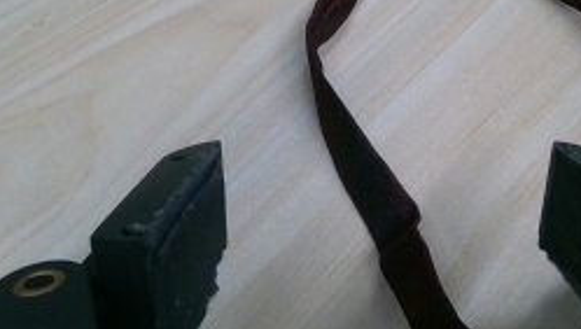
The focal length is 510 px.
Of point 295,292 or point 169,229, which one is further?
point 295,292

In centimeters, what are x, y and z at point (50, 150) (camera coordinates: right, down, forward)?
(-6.6, -0.4, 14.6)

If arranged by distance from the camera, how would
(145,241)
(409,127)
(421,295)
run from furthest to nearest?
1. (409,127)
2. (421,295)
3. (145,241)

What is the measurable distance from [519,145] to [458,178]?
23mm

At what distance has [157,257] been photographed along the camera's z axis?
0.070m

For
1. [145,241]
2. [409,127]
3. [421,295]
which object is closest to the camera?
[145,241]

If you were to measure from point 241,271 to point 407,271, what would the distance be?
1.65 inches

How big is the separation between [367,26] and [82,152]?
9.4 cm

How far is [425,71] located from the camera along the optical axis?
15.6 centimetres

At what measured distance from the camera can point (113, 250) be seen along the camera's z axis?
0.069 metres

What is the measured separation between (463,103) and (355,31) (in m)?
0.042

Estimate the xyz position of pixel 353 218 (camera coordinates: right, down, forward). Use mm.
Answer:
(17, 14, 136)

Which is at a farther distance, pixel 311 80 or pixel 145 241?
pixel 311 80

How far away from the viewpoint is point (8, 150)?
0.480 ft

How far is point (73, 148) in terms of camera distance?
0.481 ft

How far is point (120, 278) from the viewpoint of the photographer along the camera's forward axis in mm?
70

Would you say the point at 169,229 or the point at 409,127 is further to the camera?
the point at 409,127

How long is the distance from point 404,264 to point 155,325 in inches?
2.93

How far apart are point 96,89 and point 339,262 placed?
0.286 ft

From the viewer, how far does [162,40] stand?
0.162 metres

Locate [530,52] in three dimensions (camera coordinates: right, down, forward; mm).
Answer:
(80, -37, 159)

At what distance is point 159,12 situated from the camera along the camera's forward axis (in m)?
0.166

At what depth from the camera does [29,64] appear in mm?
158
